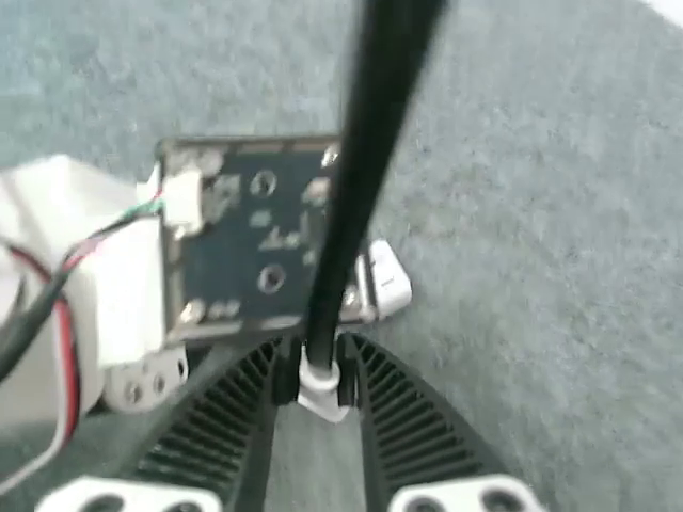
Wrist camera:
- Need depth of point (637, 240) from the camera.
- 27.6 centimeters
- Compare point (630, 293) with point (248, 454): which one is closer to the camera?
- point (248, 454)
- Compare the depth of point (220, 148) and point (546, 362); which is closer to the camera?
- point (220, 148)
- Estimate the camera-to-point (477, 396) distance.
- 23.4 centimeters
